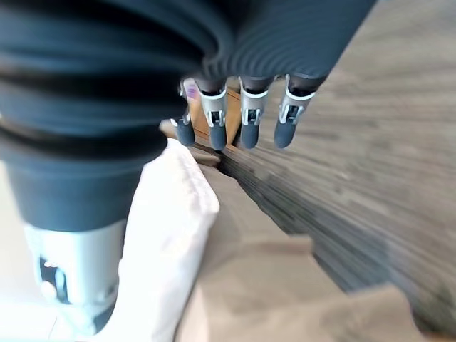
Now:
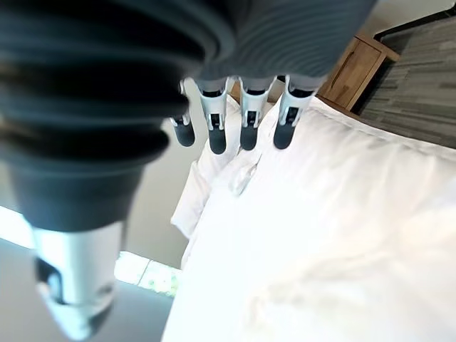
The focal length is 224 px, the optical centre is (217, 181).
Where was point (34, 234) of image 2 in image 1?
on the gripper
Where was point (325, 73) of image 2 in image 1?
on the gripper
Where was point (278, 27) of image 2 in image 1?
on the gripper
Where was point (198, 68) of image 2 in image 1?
on the gripper
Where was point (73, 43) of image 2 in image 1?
on the gripper
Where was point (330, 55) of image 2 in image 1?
on the gripper
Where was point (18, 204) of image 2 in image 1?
on the gripper
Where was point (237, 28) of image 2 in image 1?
on the gripper
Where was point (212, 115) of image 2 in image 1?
on the gripper
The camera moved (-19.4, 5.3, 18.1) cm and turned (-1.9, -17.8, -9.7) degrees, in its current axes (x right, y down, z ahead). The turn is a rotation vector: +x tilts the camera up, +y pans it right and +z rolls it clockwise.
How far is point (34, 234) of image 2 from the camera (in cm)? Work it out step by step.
Match in image 1: it moves with the camera, so can't triangulate
Depth by eye ≈ 6.1 cm
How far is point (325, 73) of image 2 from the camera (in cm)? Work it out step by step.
Match in image 1: it moves with the camera, so can't triangulate
Depth by eye ≈ 9.3 cm
